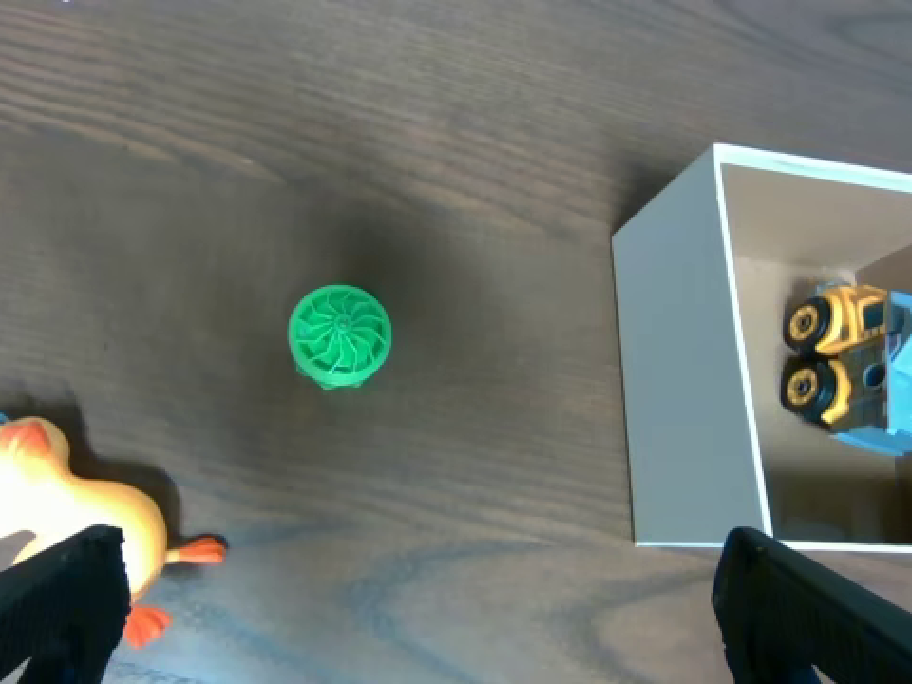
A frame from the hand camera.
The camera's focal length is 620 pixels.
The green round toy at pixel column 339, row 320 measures 2 inches across.
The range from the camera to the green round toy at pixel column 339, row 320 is 12 inches.
